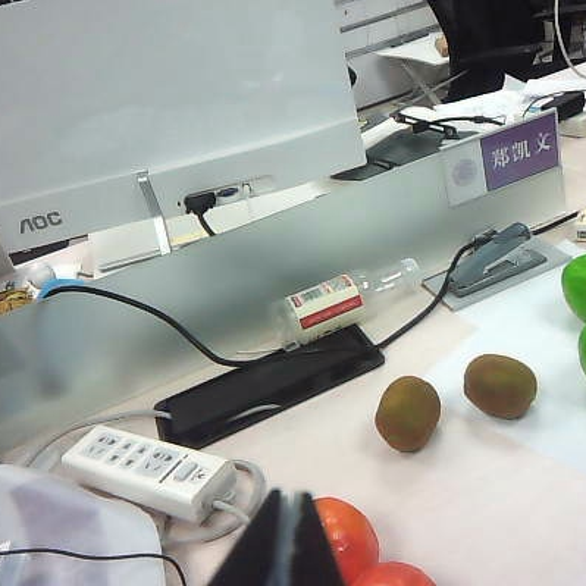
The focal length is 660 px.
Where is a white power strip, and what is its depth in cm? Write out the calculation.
Location: (163, 476)
Opposite edges: (140, 504), (158, 440)
Span in the image = √((158 - 140)² + (504 - 440)²) = 66 px
Physical span ≈ 6.3 cm
Depth = focal length × physical span / span in the image = 660 × 6.3 / 66 = 63.0 cm
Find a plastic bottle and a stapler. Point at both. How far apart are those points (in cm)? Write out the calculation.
Plastic bottle: at (344, 300), depth ≈ 82.4 cm
Stapler: at (504, 259), depth ≈ 87.1 cm
Difference in the image plane ≈ 21.4 cm
Depth difference = 87.1 - 82.4 = 4.7 cm
Straight-line distance = √(difference in the image plane² + depth difference²) = √(21.4² + 4.7²) = 21.9 cm
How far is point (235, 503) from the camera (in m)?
0.639
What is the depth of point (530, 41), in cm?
228.2
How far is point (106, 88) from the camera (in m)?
0.873
